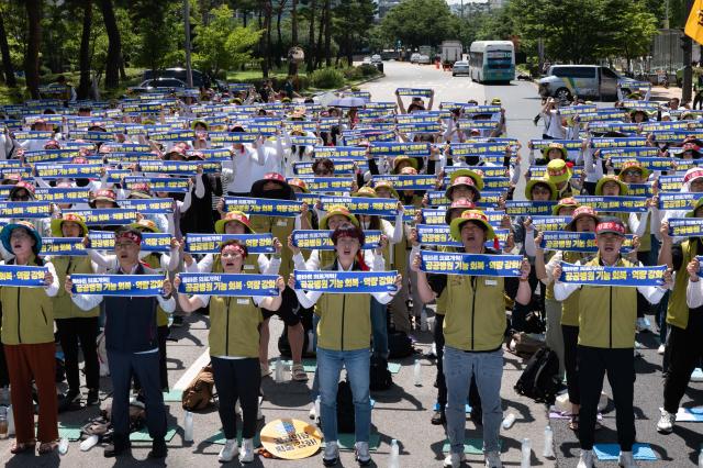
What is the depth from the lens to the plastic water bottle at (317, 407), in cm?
842.2
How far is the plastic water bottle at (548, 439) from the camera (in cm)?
761.7
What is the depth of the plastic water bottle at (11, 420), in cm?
827.3
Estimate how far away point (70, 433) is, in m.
8.281
